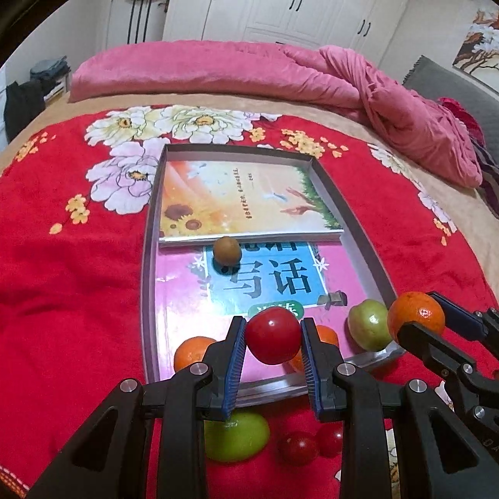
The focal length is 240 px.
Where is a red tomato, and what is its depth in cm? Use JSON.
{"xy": [273, 335], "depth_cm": 10.5}
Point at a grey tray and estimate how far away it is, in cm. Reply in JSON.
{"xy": [148, 269], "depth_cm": 17.3}
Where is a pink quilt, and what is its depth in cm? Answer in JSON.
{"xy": [280, 73], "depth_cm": 52.3}
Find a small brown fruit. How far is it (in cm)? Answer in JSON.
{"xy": [227, 250], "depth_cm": 20.3}
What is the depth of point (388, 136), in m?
0.580
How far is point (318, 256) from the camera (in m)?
0.256
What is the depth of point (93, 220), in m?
0.191
